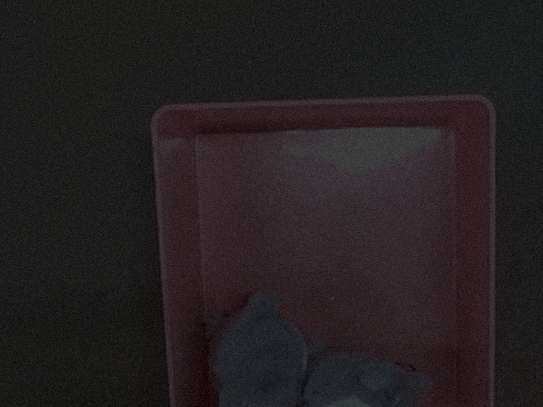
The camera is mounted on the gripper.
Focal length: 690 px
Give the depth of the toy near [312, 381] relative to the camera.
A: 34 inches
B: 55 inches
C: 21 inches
C
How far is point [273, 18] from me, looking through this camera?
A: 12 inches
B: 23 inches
B
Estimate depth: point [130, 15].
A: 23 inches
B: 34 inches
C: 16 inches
A
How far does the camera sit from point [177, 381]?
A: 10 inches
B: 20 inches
B
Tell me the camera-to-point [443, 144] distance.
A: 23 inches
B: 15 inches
A
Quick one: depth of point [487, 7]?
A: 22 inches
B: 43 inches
A
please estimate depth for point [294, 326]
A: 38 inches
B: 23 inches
B
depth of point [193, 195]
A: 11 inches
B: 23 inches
B
